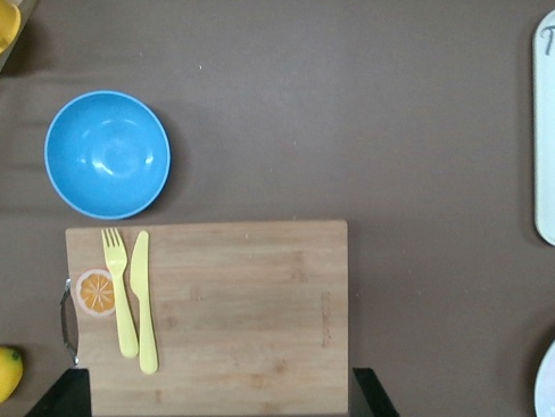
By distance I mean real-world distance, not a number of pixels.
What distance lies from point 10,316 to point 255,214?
0.331m

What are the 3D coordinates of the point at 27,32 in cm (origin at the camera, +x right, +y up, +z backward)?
(-28.7, 20.2, -48.7)

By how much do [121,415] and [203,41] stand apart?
0.460m

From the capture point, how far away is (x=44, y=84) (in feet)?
1.623

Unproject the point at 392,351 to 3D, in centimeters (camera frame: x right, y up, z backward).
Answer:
(14.0, -17.4, -54.3)

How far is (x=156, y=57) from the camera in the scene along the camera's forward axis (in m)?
0.495

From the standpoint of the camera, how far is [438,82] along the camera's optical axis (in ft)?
1.667

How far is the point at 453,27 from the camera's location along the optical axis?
0.502m

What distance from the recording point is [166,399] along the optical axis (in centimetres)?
52.9

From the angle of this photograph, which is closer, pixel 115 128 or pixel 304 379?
pixel 115 128

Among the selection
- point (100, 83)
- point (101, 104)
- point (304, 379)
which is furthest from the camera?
point (304, 379)

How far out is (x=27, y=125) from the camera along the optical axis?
1.639 ft

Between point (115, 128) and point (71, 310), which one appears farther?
point (71, 310)

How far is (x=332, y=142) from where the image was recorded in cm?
51.2

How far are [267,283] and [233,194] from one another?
11.1cm

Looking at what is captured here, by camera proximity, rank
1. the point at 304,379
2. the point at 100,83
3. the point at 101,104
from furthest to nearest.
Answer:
1. the point at 304,379
2. the point at 100,83
3. the point at 101,104

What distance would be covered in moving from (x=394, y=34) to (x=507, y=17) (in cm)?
12.6

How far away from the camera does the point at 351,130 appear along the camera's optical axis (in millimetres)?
512

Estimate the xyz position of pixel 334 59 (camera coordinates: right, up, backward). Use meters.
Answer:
(0.064, 0.167, -0.502)

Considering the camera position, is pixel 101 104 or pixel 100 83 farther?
pixel 100 83

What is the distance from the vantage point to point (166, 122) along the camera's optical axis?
504mm

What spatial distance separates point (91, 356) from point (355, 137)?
0.408 m

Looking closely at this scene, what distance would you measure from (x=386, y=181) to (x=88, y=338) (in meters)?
0.401
